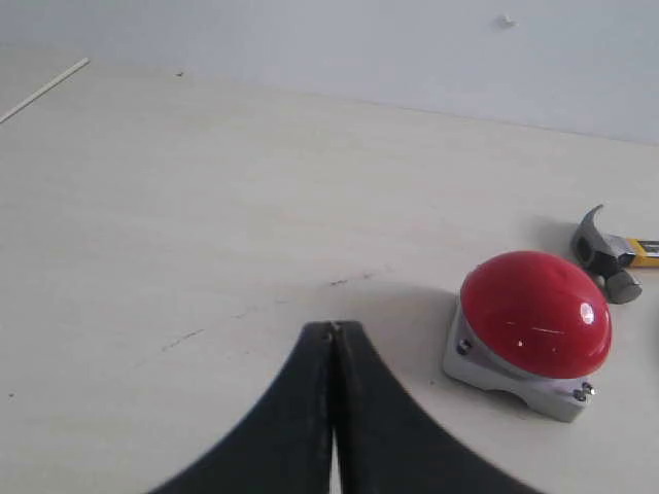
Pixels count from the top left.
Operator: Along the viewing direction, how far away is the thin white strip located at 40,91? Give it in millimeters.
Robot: Somewhere near 590 mm.
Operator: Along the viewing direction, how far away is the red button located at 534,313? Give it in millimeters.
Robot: Somewhere near 274 mm.
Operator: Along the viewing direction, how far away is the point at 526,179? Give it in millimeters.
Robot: Somewhere near 556 mm.
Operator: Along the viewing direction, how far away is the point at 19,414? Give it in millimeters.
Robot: Somewhere near 272 mm.
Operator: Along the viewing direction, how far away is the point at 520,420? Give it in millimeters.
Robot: Somewhere near 304 mm.
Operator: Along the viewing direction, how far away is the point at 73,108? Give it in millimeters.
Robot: Somewhere near 565 mm.
